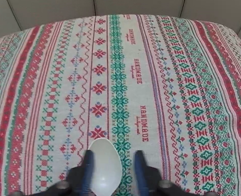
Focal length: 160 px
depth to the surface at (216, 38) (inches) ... 9.2
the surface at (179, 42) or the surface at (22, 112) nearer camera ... surface at (22, 112)
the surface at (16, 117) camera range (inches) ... 6.8
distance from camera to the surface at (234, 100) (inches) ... 7.0
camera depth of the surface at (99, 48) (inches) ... 8.6
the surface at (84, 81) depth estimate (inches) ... 7.6
